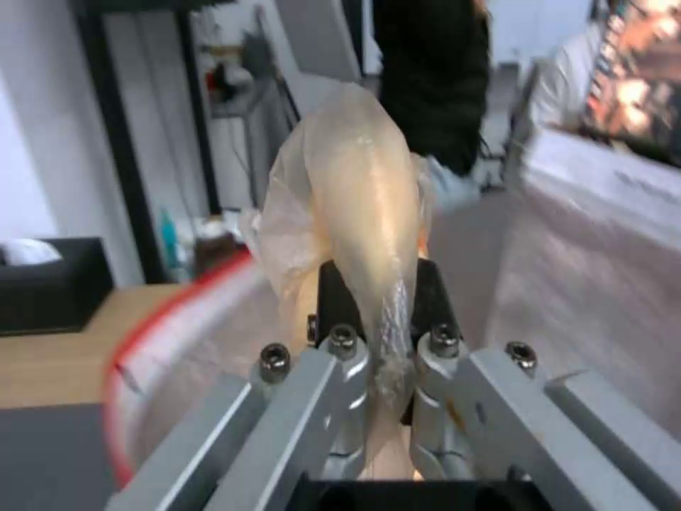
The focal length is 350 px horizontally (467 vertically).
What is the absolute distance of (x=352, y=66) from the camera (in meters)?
1.483

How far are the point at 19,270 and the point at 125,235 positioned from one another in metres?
0.307

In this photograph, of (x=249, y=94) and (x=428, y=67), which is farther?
(x=249, y=94)

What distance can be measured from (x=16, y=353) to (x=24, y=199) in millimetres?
222

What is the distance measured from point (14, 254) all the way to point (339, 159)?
2.592ft

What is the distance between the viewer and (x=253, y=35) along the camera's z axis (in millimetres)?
2290

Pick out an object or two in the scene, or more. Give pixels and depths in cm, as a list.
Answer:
- wrapped beige ball (354, 191): 11.7 cm

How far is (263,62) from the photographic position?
2303mm

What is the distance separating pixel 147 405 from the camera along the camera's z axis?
0.668ft

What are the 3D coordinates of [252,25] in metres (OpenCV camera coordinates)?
(-0.603, -1.149, 2.292)

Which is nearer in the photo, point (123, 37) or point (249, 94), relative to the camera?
point (123, 37)

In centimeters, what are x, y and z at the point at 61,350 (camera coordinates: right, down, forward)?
(-50.5, 12.8, 61.4)

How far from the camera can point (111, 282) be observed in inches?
28.56

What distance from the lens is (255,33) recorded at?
2304mm

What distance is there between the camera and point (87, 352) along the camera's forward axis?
0.611m

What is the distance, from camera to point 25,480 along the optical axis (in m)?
0.452

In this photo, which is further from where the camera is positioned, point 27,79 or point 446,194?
point 446,194

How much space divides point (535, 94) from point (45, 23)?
1732 millimetres
